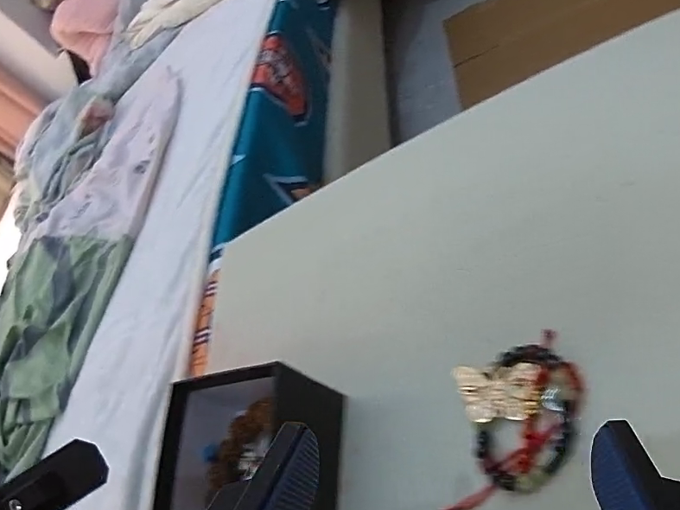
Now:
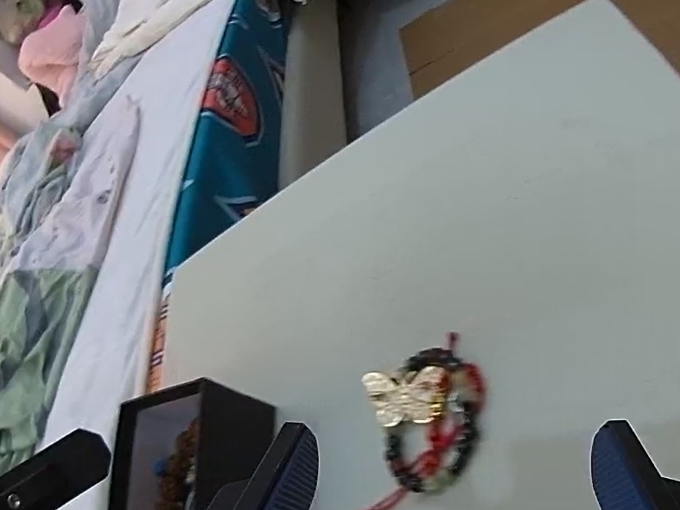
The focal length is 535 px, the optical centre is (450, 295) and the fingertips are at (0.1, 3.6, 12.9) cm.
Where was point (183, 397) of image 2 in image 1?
[247, 380]
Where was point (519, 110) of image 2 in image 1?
[611, 113]
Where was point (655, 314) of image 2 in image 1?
out of view
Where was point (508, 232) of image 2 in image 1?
[605, 233]
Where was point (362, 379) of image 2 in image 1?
[451, 372]
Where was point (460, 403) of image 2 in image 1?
[558, 401]
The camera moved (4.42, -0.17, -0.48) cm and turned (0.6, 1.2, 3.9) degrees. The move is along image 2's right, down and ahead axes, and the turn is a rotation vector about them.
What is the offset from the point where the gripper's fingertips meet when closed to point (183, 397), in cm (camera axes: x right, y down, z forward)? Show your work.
Same point in image 1: (247, 380)
Lens distortion: too large to triangulate
Depth by eye ≈ 29.6 cm
Right of the camera ≈ -16.5 cm
Down from the camera ≈ 6.3 cm
From the fingertips = (right, down, depth) - fingertips = (-16.5, 6.3, 29.6) - (0.1, 3.6, 12.9) = (-16.6, 2.7, 16.7) cm
Would closing now pinch that exact spot? no
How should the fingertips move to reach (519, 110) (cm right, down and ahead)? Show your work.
Same point in image 1: (611, 113)
Lens distortion: too large to triangulate
Depth by eye ≈ 31.4 cm
Right of the camera ≈ 4.3 cm
Down from the camera ≈ -11.4 cm
From the fingertips = (right, down, depth) - fingertips = (4.3, -11.4, 31.4) - (0.1, 3.6, 12.9) = (4.2, -15.0, 18.5) cm
Would closing now pinch that exact spot? no
